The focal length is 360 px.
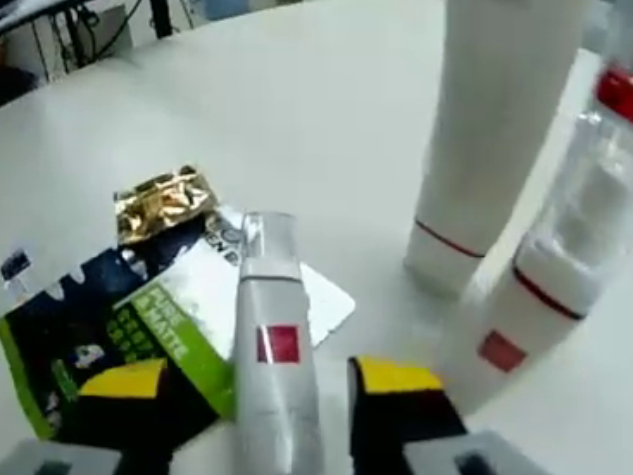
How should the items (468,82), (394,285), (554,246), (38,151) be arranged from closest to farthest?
(554,246), (468,82), (394,285), (38,151)

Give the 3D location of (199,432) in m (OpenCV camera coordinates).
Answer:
(-0.043, 0.078, 0.122)

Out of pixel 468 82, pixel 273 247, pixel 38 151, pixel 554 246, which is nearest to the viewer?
pixel 554 246

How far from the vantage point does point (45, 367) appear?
0.129m

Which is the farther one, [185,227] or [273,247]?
[185,227]

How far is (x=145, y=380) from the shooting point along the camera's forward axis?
0.088m

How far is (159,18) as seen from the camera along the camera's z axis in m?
0.549

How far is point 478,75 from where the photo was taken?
0.355ft

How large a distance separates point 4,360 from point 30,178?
17.2 centimetres

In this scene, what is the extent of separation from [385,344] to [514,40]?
0.132 meters

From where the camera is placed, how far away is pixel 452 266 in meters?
0.163

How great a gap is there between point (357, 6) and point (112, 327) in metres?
0.736

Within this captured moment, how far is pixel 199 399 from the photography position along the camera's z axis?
13.1 centimetres

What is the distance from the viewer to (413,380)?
3.75 inches

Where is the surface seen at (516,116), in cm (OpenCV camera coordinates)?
(7.2, -3.9, 10.8)

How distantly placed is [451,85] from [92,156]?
0.879 feet

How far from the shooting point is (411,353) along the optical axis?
0.155 m

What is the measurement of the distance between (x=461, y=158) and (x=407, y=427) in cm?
9.9

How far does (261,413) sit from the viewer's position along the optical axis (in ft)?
0.353

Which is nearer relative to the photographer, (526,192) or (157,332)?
(157,332)

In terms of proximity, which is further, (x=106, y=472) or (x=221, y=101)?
(x=221, y=101)

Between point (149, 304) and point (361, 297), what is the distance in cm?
10.2

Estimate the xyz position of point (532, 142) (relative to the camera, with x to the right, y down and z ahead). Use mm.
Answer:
(80, -31, 111)
